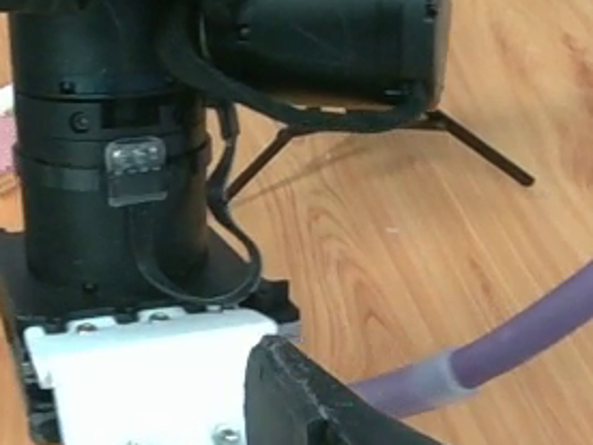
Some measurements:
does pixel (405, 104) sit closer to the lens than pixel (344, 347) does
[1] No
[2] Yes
2

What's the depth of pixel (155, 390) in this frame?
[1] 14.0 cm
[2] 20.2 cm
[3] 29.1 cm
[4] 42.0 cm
2

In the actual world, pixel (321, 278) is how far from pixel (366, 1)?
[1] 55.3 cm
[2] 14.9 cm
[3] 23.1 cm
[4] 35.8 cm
4

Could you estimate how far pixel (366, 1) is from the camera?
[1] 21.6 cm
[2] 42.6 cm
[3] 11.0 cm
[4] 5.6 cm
1

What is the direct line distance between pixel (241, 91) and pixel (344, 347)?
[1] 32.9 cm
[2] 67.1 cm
1

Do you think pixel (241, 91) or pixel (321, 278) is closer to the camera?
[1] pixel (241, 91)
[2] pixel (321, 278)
1

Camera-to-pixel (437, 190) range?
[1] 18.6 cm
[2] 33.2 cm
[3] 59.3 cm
3

